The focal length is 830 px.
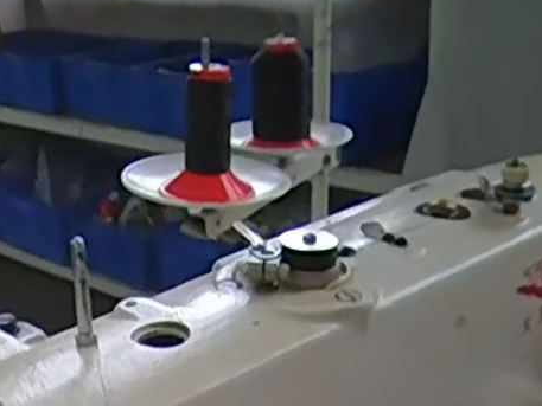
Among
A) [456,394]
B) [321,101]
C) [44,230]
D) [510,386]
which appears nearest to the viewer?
[456,394]

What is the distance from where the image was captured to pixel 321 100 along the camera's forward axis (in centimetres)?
78.7

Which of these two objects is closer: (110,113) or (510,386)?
(510,386)

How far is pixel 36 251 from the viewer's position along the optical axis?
2618mm

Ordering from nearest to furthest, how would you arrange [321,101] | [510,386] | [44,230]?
[510,386], [321,101], [44,230]

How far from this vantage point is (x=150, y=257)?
221.8 cm

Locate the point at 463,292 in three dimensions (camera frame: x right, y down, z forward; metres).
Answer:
(0.090, 0.042, 0.393)

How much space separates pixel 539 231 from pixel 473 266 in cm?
6.5

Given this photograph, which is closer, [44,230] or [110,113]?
[110,113]

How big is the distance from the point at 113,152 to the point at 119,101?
27.7cm

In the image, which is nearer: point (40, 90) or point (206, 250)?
point (206, 250)

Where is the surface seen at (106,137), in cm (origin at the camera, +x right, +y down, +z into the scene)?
(-46.6, -18.5, 234.3)

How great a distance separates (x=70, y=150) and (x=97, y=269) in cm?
38.9

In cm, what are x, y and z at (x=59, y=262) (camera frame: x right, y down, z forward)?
(-65.9, 18.5, 257.8)

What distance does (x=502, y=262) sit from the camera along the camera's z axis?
414 millimetres

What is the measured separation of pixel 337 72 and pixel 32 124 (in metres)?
1.154

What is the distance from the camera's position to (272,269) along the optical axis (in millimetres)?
337

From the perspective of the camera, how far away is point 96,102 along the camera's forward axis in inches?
90.01

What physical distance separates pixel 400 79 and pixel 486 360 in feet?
4.210

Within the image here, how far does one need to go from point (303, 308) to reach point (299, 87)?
393 mm

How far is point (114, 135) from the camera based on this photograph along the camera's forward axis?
2.305 metres

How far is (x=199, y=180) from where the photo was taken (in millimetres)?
609

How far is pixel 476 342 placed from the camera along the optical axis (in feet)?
1.344
